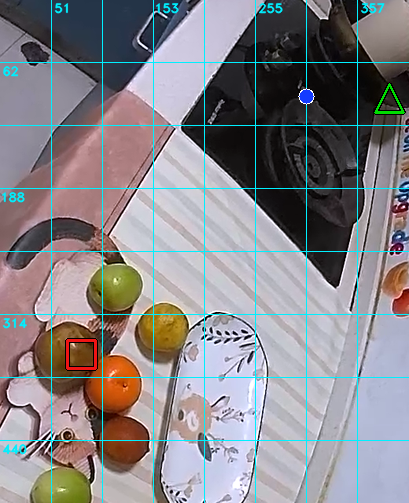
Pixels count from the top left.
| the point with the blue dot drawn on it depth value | 38.9 inches |
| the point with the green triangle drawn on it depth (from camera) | 40.7 inches |
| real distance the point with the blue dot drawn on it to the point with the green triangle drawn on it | 8.4 inches |
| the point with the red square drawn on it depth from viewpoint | 18.0 inches |
